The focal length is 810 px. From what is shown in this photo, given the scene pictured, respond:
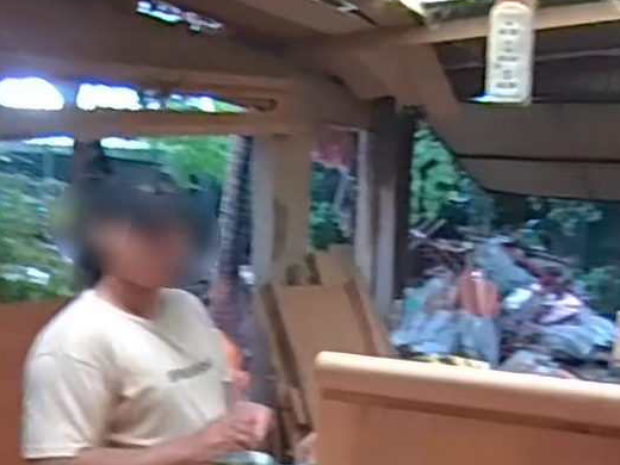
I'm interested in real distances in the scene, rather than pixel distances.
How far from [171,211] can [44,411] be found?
459mm

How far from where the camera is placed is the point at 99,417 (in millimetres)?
1459

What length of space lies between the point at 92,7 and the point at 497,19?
5.664 feet

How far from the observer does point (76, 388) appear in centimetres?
144.1

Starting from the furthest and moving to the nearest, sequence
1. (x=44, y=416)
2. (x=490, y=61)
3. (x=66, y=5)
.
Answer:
1. (x=66, y=5)
2. (x=44, y=416)
3. (x=490, y=61)

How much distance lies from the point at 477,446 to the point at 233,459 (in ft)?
2.698

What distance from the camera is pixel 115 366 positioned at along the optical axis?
4.955ft

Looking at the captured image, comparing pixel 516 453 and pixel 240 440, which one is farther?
pixel 240 440

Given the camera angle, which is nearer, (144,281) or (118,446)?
(118,446)

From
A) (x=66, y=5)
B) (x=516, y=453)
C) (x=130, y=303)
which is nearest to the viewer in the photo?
(x=516, y=453)

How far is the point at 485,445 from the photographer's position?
70.8 centimetres

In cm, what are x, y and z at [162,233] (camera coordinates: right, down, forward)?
(-29.4, 0.1, 167.0)

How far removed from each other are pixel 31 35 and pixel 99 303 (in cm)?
126.7

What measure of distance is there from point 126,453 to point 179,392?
0.143m

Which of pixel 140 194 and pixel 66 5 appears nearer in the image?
pixel 140 194

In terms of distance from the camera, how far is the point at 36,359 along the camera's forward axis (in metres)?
1.455

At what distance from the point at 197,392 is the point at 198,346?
0.132 meters

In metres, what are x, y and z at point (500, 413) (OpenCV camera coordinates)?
(0.168, 0.160, 0.706)

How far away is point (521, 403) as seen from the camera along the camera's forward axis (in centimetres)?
69.9

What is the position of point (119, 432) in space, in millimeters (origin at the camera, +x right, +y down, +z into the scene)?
(-337, 357, 1486)

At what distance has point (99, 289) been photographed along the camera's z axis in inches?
63.59

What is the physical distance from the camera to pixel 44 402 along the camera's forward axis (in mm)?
1428

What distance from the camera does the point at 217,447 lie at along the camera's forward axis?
1494mm
